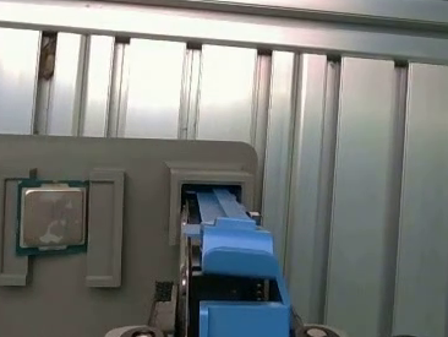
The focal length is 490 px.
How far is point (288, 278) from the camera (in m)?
0.267
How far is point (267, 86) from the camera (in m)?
0.273
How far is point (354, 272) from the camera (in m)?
0.270
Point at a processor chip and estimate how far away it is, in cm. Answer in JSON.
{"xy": [50, 213], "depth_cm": 24.4}
